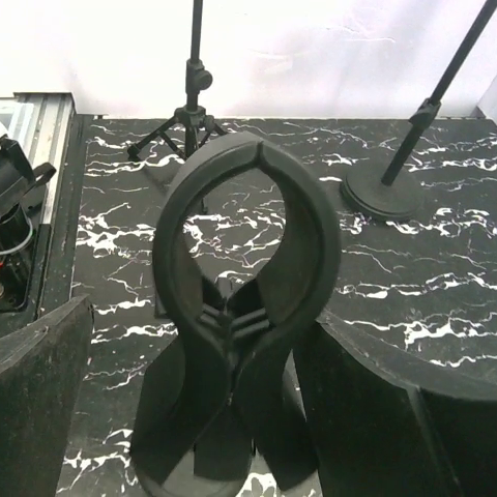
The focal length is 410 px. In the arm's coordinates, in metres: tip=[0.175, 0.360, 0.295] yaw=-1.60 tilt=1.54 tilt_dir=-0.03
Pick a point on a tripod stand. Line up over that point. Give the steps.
Tripod stand: pixel (196, 104)
Going straight down, the gripper lands at: (173, 467)
Error right in the picture ≈ 0.012 m
Error up in the picture ≈ 0.382 m
Picture right, in the arm's axes = (cos(yaw), sin(yaw)) = (cos(-1.60), sin(-1.60)) = (-0.029, -1.000)
Picture up, in the arm's axes = (-sin(yaw), cos(yaw)) = (1.000, -0.029)
Move = error right · picture right + error up · picture up = 0.012 · (-0.029, -1.000) + 0.382 · (1.000, -0.029) = (0.382, -0.023) m
New position = tip + move = (0.175, 0.360) + (0.382, -0.023) = (0.557, 0.337) m
Distance to move = √(0.382² + (-0.023)²) = 0.383 m
Already lined up (within 0.02 m)? 0.383 ≥ 0.02, so no
